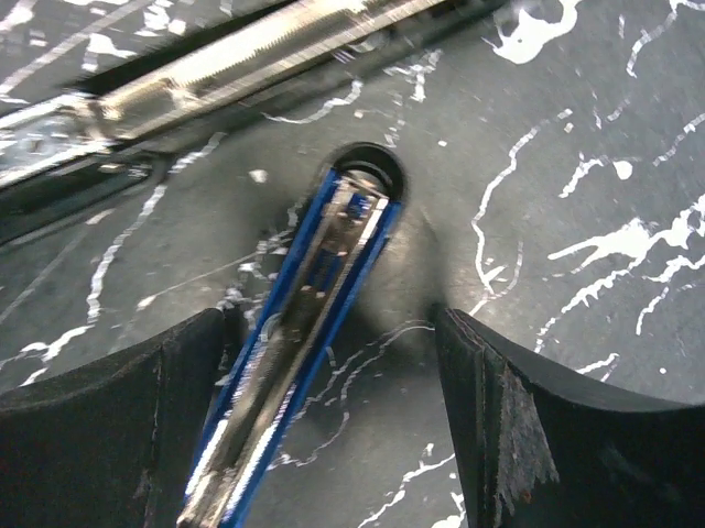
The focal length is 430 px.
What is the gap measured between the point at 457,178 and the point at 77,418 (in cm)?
12.6

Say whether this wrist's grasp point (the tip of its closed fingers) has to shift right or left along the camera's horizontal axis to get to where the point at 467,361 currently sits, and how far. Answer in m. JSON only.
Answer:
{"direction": "right", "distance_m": 0.038}

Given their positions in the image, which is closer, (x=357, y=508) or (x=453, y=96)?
(x=453, y=96)

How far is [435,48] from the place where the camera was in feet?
0.47

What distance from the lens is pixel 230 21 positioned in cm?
14.1

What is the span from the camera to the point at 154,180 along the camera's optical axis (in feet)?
0.49

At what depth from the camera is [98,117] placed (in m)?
0.12

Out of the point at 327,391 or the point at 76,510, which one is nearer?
the point at 76,510

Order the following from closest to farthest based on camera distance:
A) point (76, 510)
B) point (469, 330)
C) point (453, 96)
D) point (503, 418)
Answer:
point (76, 510) < point (503, 418) < point (469, 330) < point (453, 96)

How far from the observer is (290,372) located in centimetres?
15.4

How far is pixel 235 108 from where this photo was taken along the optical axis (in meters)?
0.14

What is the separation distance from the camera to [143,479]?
0.09 m

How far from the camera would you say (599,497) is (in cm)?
6.2

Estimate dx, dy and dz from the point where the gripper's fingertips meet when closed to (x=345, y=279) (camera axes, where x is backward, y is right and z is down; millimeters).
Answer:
(-1, 5, -13)

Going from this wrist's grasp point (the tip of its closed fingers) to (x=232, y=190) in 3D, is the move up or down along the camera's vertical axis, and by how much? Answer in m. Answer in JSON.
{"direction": "up", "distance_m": 0.043}

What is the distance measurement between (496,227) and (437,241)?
2.1 cm

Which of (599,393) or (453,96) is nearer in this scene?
(599,393)

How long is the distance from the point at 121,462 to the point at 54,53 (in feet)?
0.45

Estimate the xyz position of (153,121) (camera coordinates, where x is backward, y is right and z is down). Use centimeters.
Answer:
(-12.7, -5.9, -4.3)

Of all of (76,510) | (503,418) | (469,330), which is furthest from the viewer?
(469,330)

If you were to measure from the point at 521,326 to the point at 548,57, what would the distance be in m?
0.09

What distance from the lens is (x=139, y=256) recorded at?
0.15m

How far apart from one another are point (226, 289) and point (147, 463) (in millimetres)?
73

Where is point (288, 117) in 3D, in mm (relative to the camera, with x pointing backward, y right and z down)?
(-145, -22, -51)

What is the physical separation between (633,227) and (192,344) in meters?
0.15

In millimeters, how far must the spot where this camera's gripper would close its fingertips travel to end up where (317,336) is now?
9

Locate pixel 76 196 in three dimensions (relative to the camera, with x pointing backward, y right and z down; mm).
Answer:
(-139, -90, -23)
